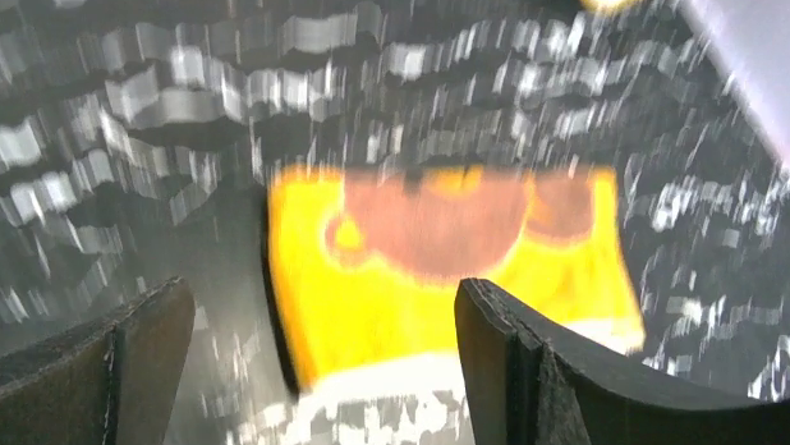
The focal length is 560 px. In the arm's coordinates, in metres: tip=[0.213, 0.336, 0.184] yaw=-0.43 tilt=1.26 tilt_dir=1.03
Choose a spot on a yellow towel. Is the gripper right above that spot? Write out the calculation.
Yellow towel: at (377, 241)
Where the gripper would land: (226, 362)
Offset right in the picture ≈ 0.084 m
Offset up in the picture ≈ 0.073 m
Picture right, in the arm's axes = (cos(yaw), sin(yaw)) = (cos(-0.43), sin(-0.43)) = (0.909, -0.417)
Picture up, in the arm's axes = (-sin(yaw), cos(yaw)) = (0.417, 0.909)
Move = offset right × picture right + offset up × picture up = 0.084 × (0.909, -0.417) + 0.073 × (0.417, 0.909) = (0.107, 0.031) m
Goal = tip + move = (0.213, 0.336) + (0.107, 0.031) = (0.320, 0.367) m
Distance to move = √(0.107² + 0.031²) = 0.111 m
Lined up (within 0.02 m)? 0.111 ≥ 0.02, so no
